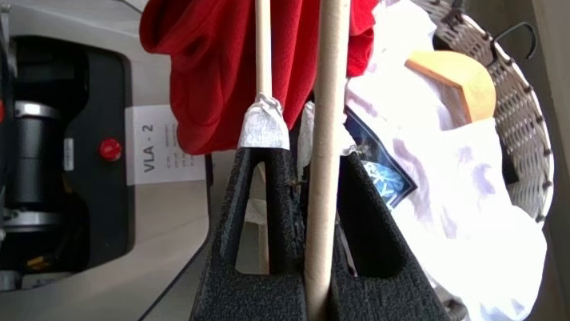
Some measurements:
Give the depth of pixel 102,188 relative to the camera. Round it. The depth is 64 cm.
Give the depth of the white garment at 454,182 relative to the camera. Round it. The depth is 59 cm.
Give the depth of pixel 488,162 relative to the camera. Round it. The depth is 60 cm.
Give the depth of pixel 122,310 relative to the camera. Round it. The depth is 63 cm.
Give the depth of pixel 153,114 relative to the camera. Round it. The depth is 67 cm.
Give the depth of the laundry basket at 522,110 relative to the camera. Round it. The depth is 65 cm.
